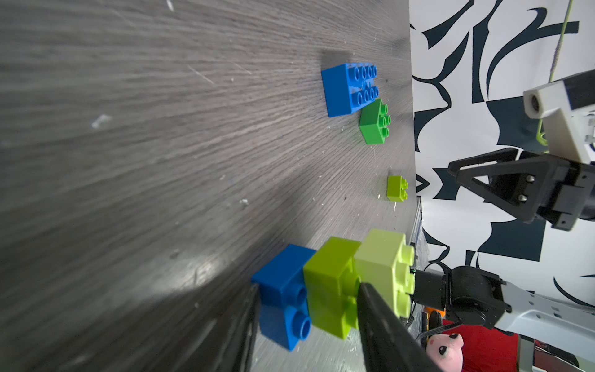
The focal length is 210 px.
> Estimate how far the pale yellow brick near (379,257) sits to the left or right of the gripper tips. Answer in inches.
right: 1.3 inches
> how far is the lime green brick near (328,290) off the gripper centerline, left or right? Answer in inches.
right: 0.4 inches
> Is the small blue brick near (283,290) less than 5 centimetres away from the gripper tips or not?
yes
